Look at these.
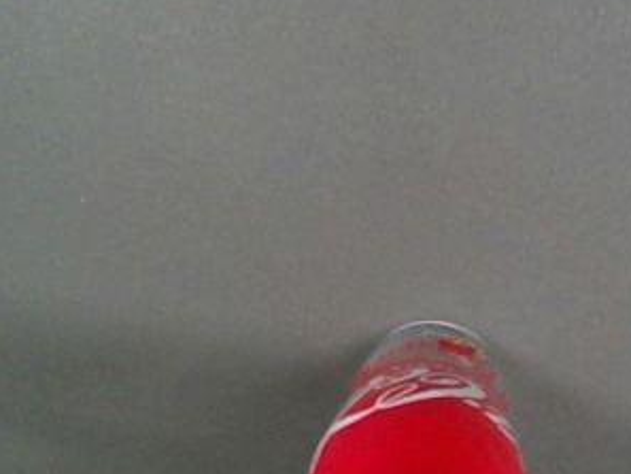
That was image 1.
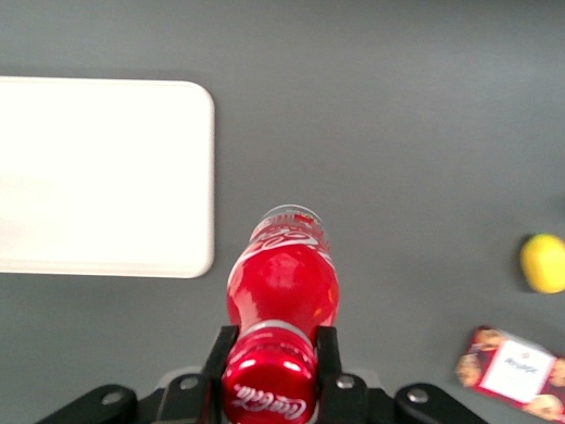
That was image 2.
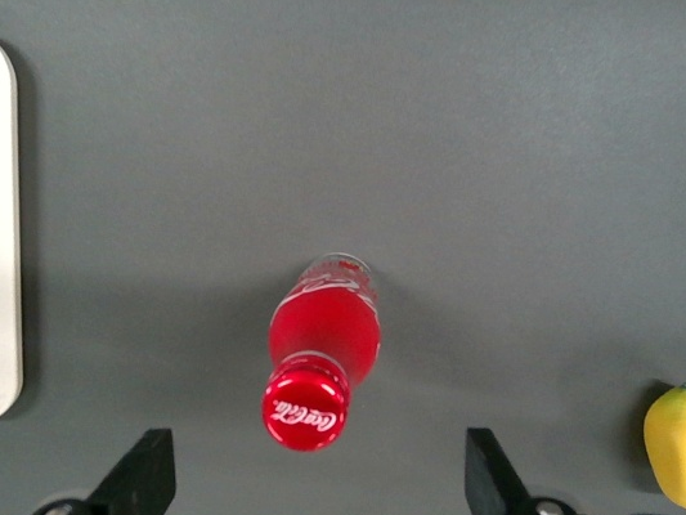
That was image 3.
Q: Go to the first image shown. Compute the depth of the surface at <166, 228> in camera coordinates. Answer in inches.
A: Approximately 11.8in
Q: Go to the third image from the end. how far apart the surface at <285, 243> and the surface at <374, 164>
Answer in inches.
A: Approximately 1.6in
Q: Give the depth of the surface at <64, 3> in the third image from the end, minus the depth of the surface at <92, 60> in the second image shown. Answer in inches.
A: -10.3in
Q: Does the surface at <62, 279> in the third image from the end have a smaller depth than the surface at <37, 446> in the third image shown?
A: Yes
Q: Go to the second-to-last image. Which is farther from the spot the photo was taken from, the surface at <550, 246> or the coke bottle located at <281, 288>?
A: The surface at <550, 246>
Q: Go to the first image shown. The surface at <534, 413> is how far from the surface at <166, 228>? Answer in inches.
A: Approximately 5.7in
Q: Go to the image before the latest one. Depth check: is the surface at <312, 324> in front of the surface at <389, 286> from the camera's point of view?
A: Yes
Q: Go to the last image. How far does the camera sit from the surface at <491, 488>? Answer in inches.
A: Approximately 4.2in
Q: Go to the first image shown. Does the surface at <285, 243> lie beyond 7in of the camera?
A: Yes
